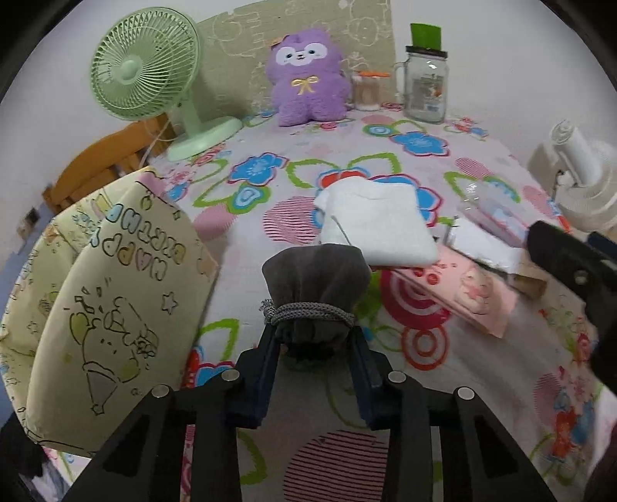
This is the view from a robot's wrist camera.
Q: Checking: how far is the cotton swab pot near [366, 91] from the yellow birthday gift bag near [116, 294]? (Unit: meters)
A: 0.463
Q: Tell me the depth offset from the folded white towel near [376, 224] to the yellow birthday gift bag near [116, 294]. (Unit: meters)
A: -0.074
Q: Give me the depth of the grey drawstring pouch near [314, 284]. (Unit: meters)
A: 0.113
